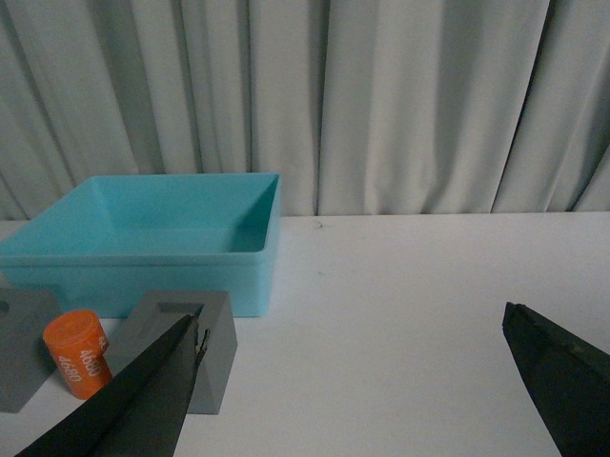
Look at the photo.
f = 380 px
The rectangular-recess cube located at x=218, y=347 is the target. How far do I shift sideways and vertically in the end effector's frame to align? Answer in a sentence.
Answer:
In the gripper frame, pointing the fingers straight at the rectangular-recess cube located at x=218, y=347 calls for a shift of 0.092 meters left and 0.207 meters down.
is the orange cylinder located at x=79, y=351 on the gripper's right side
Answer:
no
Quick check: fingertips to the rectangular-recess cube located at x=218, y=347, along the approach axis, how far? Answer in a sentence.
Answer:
Counting only the direction the gripper points, the rectangular-recess cube located at x=218, y=347 is ahead of the jaw tips by 0.182 meters.
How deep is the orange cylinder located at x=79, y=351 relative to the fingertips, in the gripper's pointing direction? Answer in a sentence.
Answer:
Along the tool axis, the orange cylinder located at x=79, y=351 sits beyond the tool tip by 0.167 meters.
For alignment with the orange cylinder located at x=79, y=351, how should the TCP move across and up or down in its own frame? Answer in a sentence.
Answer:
The alignment correction needed for the orange cylinder located at x=79, y=351 in the gripper's own frame is 0.216 meters left and 0.198 meters down.
